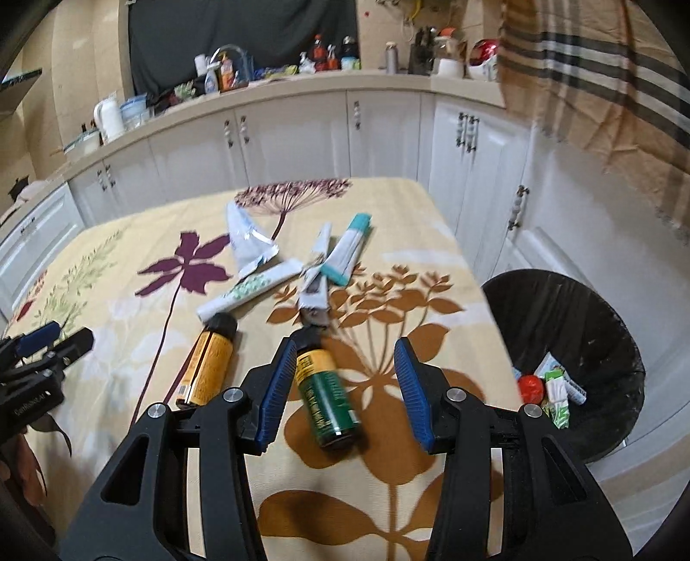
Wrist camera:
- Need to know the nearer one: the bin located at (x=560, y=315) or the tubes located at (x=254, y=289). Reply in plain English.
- I'd say the tubes.
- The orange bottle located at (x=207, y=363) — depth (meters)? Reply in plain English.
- Roughly 0.136 meters.
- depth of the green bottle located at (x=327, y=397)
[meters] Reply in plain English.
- Somewhere near 0.117 meters.
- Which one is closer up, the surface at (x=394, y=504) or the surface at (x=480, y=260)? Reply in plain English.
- The surface at (x=394, y=504) is closest.
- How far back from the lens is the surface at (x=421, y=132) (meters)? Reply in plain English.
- Its depth is about 0.941 meters.
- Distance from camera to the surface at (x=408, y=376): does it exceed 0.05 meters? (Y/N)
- Y.
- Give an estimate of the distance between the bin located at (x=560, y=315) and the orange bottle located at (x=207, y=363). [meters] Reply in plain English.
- I'd say 0.427 meters.
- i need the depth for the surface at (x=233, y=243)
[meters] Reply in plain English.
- Approximately 0.229 meters.
